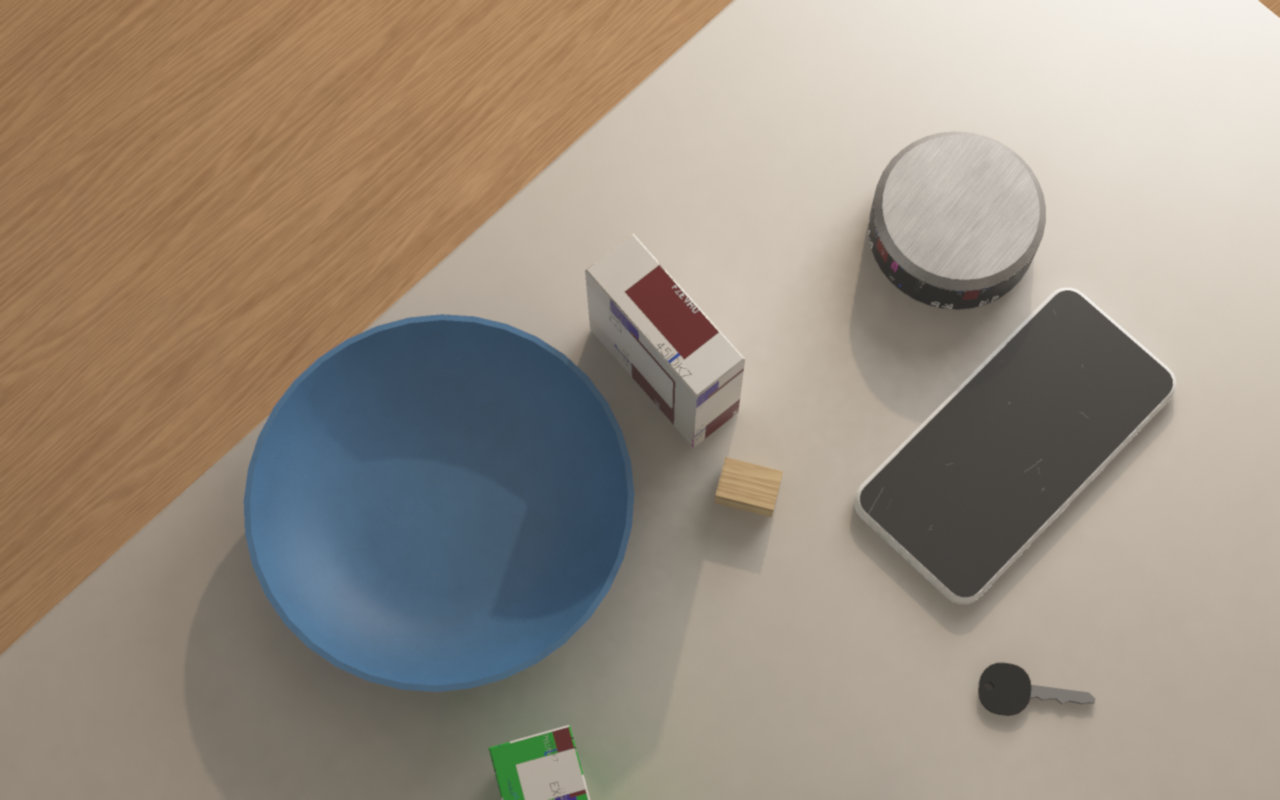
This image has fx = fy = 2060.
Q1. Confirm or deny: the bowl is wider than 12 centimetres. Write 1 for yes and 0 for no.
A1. 1

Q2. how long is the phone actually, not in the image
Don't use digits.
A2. Sixteen centimetres

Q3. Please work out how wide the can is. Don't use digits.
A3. Eight centimetres

